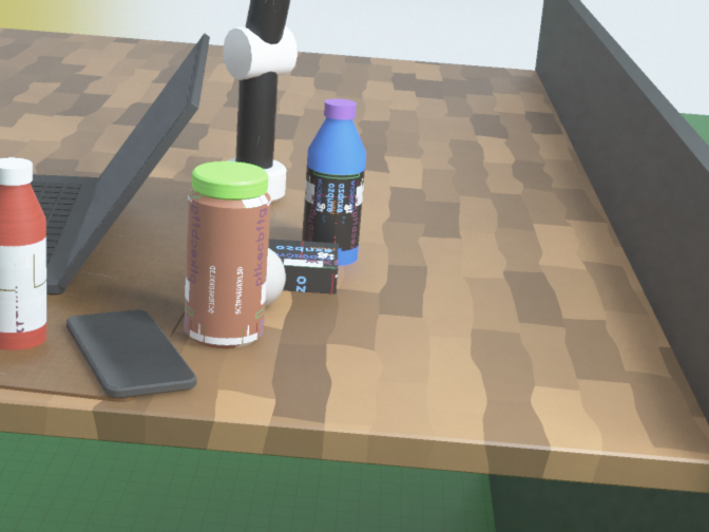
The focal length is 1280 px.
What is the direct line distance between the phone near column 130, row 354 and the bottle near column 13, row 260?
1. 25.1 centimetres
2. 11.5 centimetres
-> 2. 11.5 centimetres
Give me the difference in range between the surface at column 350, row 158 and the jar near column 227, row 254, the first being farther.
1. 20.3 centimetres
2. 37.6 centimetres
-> 1. 20.3 centimetres
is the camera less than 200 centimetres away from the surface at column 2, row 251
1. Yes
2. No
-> 1. Yes
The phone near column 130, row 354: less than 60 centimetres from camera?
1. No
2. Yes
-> 1. No
